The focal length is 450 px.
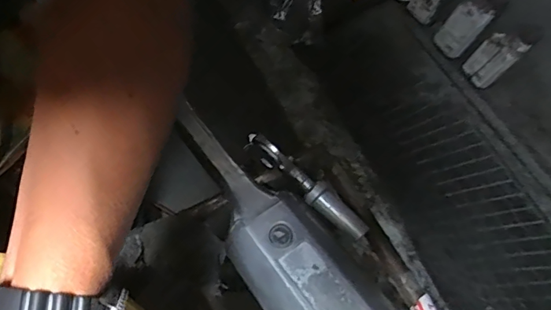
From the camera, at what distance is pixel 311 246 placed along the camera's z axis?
0.417 m

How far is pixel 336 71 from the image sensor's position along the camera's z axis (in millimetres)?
1407

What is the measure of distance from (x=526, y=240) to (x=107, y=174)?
4.150 ft

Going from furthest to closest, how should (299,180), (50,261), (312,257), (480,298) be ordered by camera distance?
(480,298) > (299,180) > (312,257) > (50,261)

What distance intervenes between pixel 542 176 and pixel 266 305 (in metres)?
1.223

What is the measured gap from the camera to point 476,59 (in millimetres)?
1327

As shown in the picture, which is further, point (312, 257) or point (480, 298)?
point (480, 298)

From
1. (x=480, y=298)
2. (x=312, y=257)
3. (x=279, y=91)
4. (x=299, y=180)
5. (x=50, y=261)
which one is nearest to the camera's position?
(x=50, y=261)

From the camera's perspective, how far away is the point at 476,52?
1.313 meters

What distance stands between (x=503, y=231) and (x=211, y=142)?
3.354ft

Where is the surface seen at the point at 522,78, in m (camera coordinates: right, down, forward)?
(0.632, -0.205, 1.296)

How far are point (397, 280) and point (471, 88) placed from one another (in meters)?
1.059

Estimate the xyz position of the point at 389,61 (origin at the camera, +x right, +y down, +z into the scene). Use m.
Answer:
(0.336, -0.286, 1.429)

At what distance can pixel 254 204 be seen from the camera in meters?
0.433

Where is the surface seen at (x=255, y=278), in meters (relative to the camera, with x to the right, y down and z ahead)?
(-0.020, 0.111, 0.419)

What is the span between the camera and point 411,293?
47.0 centimetres

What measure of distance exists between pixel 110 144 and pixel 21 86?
30.2cm

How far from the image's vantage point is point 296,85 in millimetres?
1339

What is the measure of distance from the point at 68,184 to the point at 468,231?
4.009 ft

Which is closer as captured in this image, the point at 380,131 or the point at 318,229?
the point at 318,229

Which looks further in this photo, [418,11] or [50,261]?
[418,11]

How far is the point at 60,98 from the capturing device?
20.2 centimetres

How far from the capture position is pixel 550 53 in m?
1.227
